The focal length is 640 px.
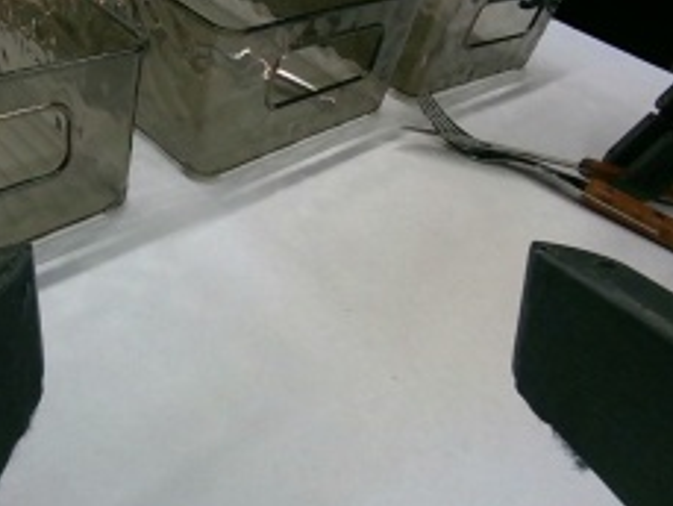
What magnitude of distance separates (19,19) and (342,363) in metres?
0.213

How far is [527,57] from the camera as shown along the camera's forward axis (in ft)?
1.649

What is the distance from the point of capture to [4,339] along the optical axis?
8.0 cm

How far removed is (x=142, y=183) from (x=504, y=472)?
187 millimetres

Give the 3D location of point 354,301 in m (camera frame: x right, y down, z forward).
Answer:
(0.006, 0.020, 0.268)

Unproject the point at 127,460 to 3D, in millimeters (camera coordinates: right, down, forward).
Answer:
(-63, 63, 187)

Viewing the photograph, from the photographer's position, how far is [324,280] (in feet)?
0.890

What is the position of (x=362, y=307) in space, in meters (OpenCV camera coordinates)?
(0.010, 0.022, 0.266)

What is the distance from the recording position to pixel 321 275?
27.4cm

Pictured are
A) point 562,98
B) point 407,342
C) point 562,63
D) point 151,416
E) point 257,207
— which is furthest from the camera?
point 562,63

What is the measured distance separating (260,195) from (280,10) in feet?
0.571

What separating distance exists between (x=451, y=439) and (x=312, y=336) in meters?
0.060

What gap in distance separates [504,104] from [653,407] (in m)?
0.399

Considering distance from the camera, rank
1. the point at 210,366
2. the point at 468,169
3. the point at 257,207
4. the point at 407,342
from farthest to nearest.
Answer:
the point at 468,169
the point at 257,207
the point at 407,342
the point at 210,366

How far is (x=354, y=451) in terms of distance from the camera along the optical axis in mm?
215

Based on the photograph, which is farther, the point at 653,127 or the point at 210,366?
the point at 653,127

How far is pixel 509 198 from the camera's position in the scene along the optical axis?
1.187ft

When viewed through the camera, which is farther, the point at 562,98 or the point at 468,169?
the point at 562,98

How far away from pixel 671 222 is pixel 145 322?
281 mm

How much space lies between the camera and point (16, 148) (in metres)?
0.272

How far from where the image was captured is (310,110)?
330mm

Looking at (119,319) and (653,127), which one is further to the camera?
(653,127)

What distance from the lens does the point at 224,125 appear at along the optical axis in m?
0.283
